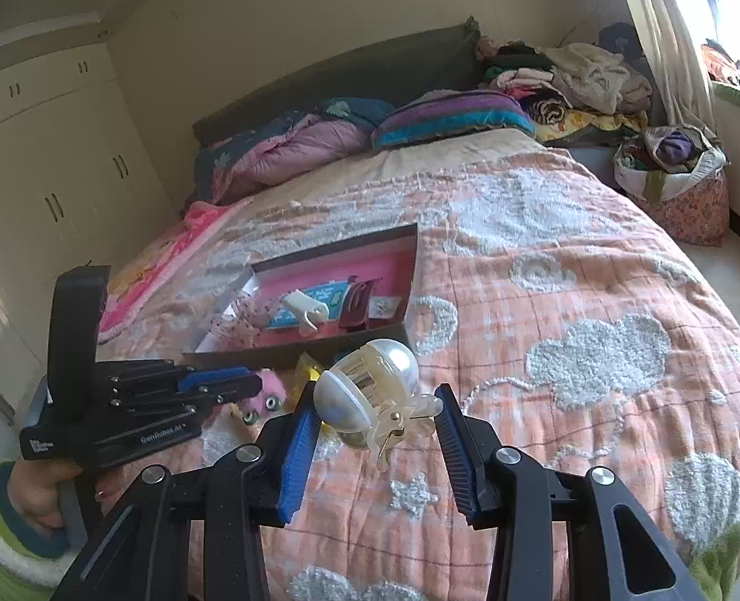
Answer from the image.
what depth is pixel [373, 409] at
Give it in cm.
10.3 centimeters

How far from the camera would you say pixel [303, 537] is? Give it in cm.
19.7 centimeters

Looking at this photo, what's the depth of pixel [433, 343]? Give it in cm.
30.8 centimeters

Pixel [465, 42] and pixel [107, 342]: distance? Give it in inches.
90.0 inches

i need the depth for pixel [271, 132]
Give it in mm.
1347 millimeters

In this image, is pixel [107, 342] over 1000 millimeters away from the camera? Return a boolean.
false

